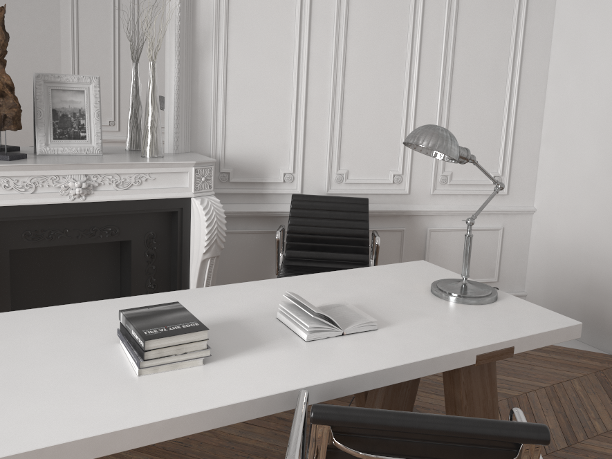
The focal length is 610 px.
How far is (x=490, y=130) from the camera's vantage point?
4219 mm

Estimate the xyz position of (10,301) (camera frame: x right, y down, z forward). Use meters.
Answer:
(-1.50, 0.36, 3.15)

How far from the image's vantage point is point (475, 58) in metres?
4.07

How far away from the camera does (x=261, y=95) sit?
12.4ft

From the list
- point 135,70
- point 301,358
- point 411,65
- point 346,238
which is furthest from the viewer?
point 411,65

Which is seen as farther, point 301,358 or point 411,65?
point 411,65

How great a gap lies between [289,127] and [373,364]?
2.29m

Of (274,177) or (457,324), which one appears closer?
(457,324)

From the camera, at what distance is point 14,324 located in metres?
2.03

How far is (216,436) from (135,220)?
4.10 ft

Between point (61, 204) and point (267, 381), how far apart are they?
1.80 meters

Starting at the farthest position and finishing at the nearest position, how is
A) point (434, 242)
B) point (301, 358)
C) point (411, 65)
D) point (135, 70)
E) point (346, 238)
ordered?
1. point (434, 242)
2. point (411, 65)
3. point (346, 238)
4. point (135, 70)
5. point (301, 358)

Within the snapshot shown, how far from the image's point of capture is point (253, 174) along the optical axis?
153 inches

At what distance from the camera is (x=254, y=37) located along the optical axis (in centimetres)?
369

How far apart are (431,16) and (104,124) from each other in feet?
7.16

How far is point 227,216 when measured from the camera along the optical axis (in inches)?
152

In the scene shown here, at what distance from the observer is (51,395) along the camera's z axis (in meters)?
1.60

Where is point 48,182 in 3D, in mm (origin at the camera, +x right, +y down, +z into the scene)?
(-1266, -230, 2998)

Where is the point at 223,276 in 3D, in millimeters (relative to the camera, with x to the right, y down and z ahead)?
(-531, 303, 3976)

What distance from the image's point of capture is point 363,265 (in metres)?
3.71

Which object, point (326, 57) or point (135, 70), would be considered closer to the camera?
point (135, 70)

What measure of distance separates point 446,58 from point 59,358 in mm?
3150

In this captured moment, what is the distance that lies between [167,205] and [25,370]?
1670 millimetres
